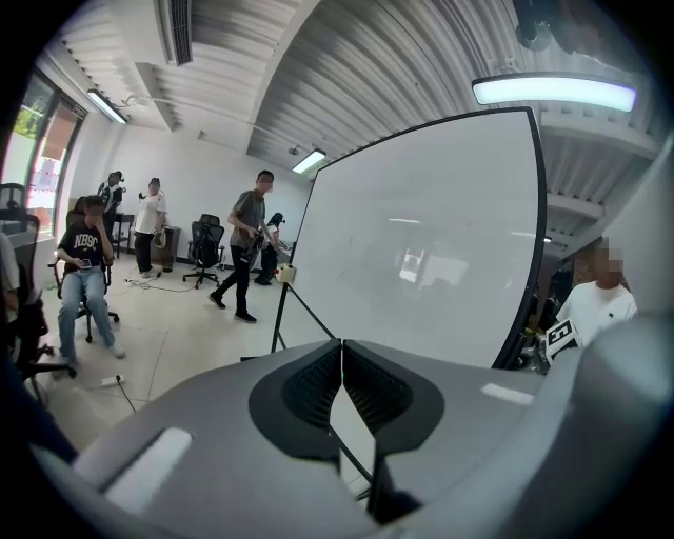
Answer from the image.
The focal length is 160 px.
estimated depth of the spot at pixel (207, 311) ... 160 centimetres
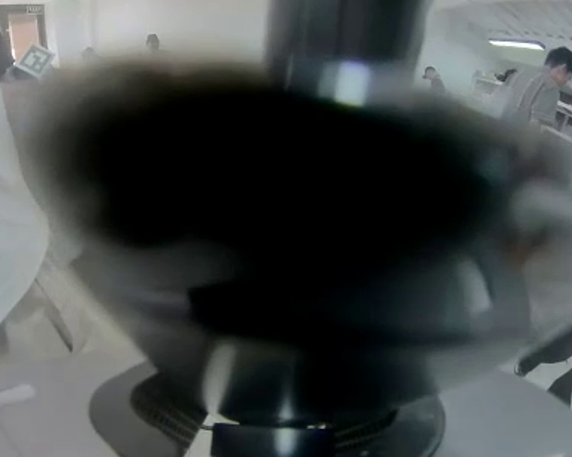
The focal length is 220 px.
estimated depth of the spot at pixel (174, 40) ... 285 centimetres
